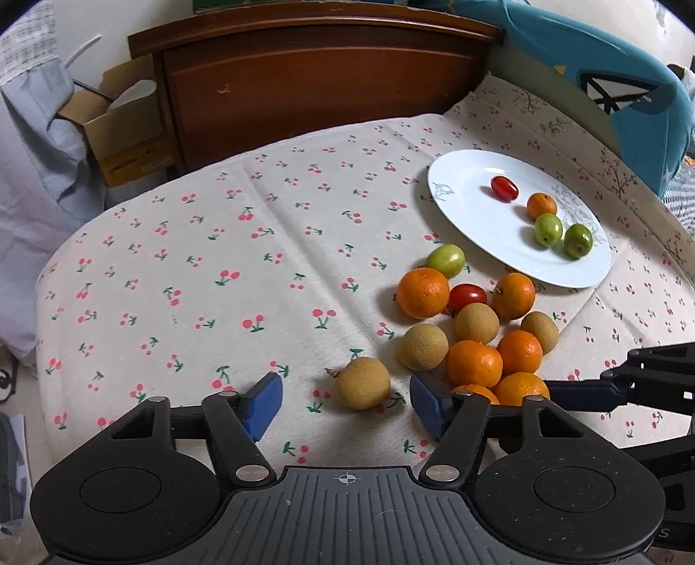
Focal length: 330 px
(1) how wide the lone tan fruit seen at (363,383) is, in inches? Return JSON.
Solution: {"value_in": 1.2}
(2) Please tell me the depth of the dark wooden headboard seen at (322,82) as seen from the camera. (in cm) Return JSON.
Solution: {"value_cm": 33.1}
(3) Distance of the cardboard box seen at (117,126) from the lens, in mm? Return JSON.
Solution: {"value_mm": 338}
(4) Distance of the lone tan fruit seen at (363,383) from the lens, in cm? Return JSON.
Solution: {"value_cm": 15.7}
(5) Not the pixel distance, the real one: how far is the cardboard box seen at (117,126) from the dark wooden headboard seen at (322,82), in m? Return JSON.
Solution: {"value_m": 0.310}
